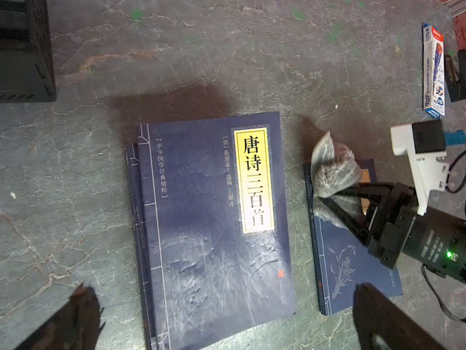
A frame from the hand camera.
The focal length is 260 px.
[request] in this photo, which way does the fluffy grey cloth near column 335, row 169 have to slide to end up at the dark-blue book near column 213, row 185: right or left?
A. right
B. left
[reply] B. left
[request] Can you tell me whether moving the gripper 300 mm forward would leave its fingertips short of the dark-blue book near column 213, row 185?
A. No
B. Yes
[reply] A. No
